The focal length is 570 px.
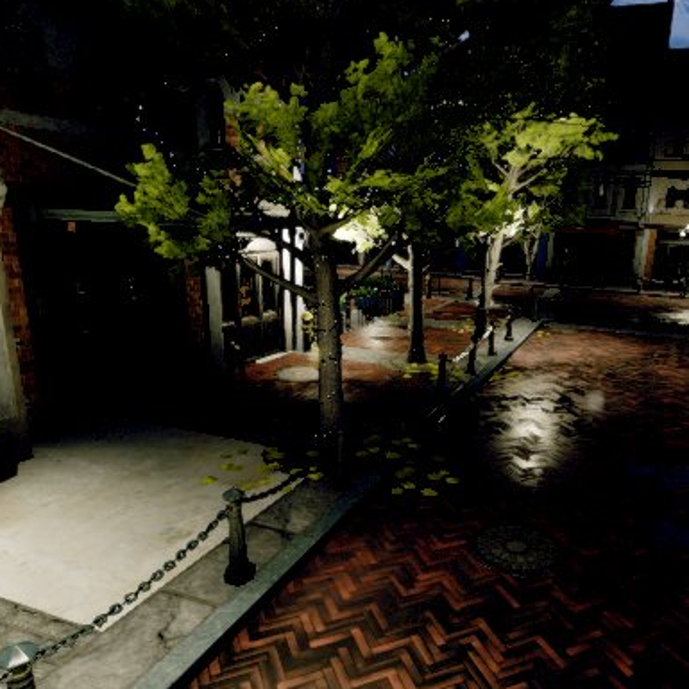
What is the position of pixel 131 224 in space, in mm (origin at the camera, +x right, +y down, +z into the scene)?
(-2518, -1433, 7630)

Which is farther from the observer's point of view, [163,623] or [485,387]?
[485,387]

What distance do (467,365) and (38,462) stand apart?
785 centimetres

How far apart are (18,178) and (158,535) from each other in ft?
16.8

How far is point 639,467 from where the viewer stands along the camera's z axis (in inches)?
304

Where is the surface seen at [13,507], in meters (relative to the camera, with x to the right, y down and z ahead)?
(-3.58, 1.84, 6.92)

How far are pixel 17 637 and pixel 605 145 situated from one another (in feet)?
113

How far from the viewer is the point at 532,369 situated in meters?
13.1

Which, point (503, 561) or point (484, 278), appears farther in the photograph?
point (484, 278)

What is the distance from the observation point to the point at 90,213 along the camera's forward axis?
808 centimetres

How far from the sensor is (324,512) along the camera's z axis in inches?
256

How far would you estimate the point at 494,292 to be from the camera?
27.0 meters

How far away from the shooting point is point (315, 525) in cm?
624

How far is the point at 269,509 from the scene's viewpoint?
21.8ft

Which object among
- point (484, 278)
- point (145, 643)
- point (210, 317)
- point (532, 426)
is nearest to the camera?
point (145, 643)

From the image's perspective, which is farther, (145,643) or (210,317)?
(210,317)

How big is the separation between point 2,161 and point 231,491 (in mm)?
5572

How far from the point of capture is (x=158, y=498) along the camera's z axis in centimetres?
701

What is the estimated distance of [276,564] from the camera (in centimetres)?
556

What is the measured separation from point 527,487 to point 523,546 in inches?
58.0

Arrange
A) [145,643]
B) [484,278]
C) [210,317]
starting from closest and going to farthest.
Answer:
1. [145,643]
2. [210,317]
3. [484,278]

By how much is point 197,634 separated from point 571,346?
13576 millimetres

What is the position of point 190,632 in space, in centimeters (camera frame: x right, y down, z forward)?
(-119, 233, 472)
